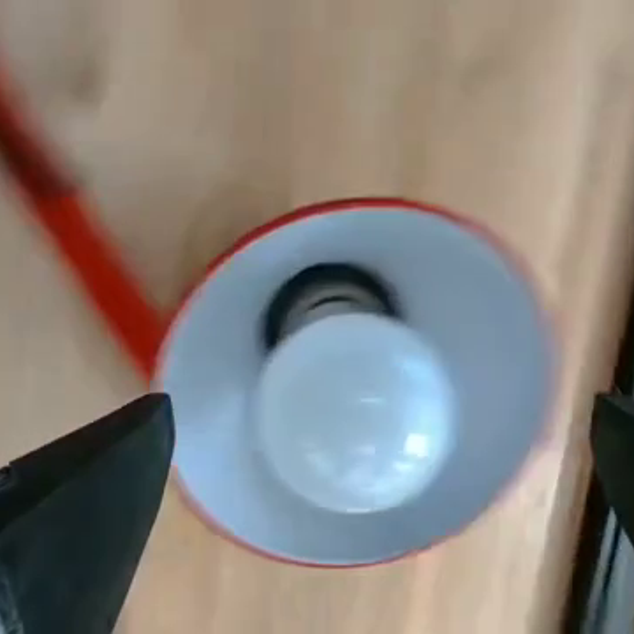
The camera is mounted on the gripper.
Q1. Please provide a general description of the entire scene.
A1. A lamp with a red-rimmed shade, pale inside, faces the camera and holds a white bulb in a dark socket. A red arm extends towards the upper left, and a light wooden surface lies behind it. Dark gripper fingers are visible at the left and right edges.

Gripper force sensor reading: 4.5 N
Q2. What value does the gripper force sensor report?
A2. 4.5 N

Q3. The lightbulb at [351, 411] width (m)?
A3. 0.058 m

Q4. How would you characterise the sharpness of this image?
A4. Somewhat blurry and soft.

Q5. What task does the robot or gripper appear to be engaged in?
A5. It appears to be approaching a lamp, possibly to handle its bulb.

